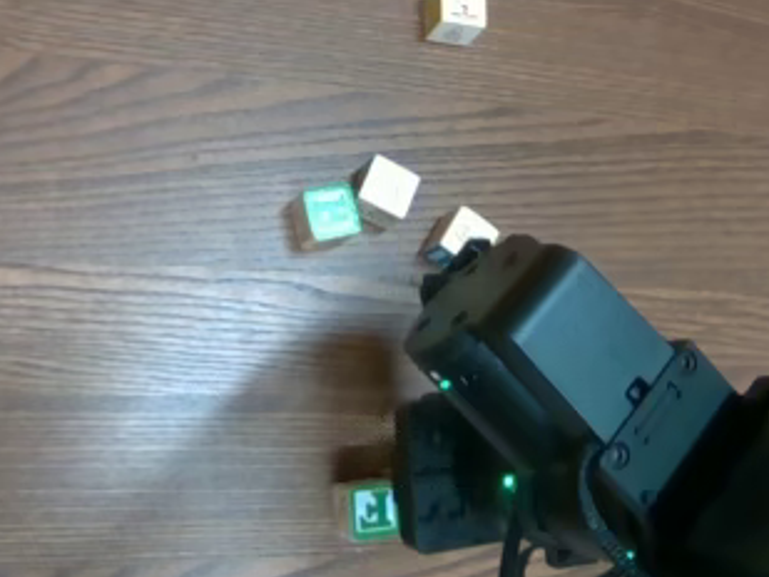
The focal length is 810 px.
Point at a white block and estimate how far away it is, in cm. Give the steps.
Pixel: (456, 3)
Edges: (424, 11), (486, 11)
Span in the image = 486 - 424 = 62 px
Physical span ≈ 3.9 cm
Depth = focal length * physical span / span in the image = 810 * 3.9 / 62 = 51.0 cm
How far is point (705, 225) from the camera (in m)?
0.578
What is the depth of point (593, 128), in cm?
56.1
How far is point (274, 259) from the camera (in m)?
0.480
